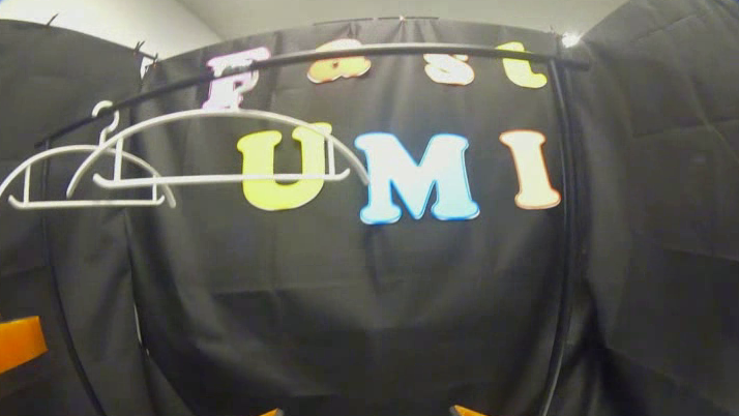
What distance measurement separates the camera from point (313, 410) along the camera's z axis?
29.06 inches

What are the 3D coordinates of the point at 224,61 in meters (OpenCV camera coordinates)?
(-0.567, -0.698, 1.127)

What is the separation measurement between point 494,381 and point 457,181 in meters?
0.681

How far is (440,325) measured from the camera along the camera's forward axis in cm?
79.0

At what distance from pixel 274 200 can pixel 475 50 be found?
744 mm

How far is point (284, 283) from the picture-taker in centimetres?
84.1

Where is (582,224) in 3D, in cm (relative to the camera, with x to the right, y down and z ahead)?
(65.0, 2.6, 87.0)

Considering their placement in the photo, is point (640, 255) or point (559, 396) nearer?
point (640, 255)

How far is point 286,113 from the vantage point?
41.48 inches

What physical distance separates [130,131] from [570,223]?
528 mm

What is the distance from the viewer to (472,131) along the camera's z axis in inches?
38.15

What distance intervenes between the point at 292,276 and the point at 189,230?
39.4cm

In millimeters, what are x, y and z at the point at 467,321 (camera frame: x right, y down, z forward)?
(261, 330, 800)

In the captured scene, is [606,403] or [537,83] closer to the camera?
[606,403]

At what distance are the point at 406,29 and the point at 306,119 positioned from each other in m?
0.588

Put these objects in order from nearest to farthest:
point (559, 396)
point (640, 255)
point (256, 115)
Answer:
point (256, 115) → point (640, 255) → point (559, 396)

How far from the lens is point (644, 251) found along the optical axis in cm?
63.8

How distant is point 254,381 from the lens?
754mm

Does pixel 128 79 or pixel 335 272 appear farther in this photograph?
pixel 128 79

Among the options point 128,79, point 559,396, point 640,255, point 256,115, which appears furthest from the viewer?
point 128,79

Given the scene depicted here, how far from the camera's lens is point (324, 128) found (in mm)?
1022

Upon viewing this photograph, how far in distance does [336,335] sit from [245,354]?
269 millimetres

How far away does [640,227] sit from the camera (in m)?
0.664
